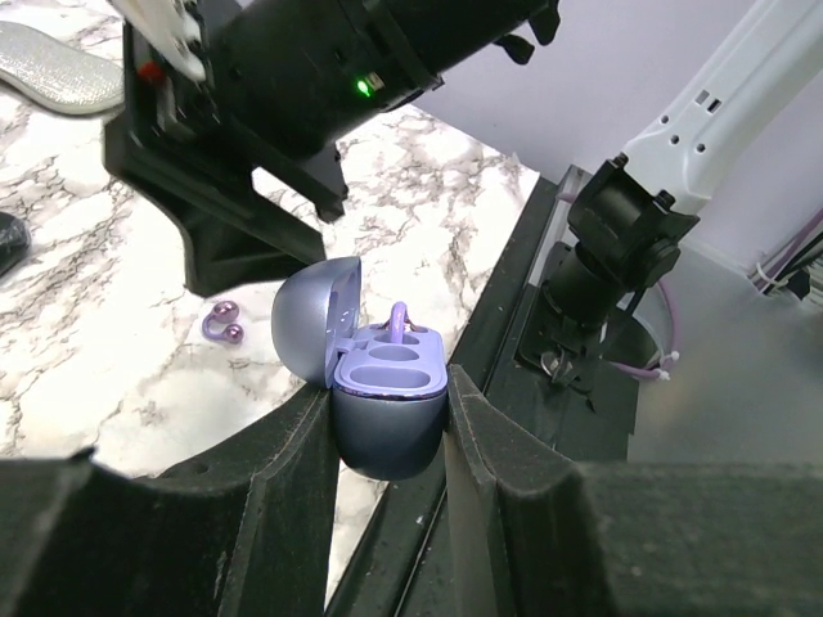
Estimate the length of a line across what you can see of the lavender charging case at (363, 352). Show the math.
Real size ≈ 5.4 cm
Edge pixels: (310, 266), (431, 461)
Size in the image = √((431 - 310)² + (461 - 266)²) = 229 px
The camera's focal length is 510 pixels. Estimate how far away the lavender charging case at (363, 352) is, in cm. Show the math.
Depth = focal length · real size / size in the image = 510 · 5.4 / 229 = 12.0 cm
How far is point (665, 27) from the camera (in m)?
0.568
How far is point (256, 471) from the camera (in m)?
0.075
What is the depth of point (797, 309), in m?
0.657
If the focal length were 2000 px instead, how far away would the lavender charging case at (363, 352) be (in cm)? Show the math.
Depth = focal length · real size / size in the image = 2000 · 5.4 / 229 = 47.2 cm
